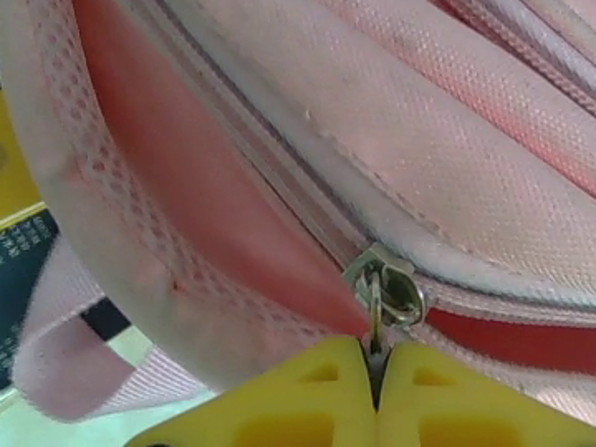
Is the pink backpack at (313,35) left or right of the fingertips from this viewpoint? Left
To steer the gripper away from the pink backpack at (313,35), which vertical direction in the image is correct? Down
